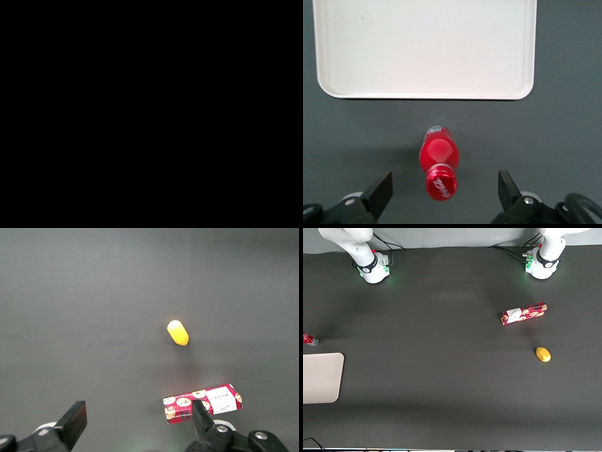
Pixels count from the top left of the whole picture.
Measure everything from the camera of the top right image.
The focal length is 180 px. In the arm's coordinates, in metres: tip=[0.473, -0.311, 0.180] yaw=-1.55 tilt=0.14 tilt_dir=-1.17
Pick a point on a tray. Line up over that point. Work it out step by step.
Tray: at (423, 49)
Spot straight below the gripper: (443, 173)
Offset right in the picture: about -0.019 m
Offset up in the picture: about 0.152 m
Picture right, in the arm's axes = (cos(yaw), sin(yaw)) = (cos(-1.55), sin(-1.55)) = (0.021, -1.000)
Picture up, in the arm's axes = (-sin(yaw), cos(yaw)) = (1.000, 0.021)
Move = offset right * picture right + offset up * picture up = -0.019 * (0.021, -1.000) + 0.152 * (1.000, 0.021) = (0.152, 0.022) m
Goal = tip + move = (0.473, -0.311) + (0.152, 0.022) = (0.625, -0.289) m
Length of the move = sqrt(0.152^2 + 0.022^2) = 0.154 m
Already lined up (within 0.02 m)? 0.154 >= 0.02, so no
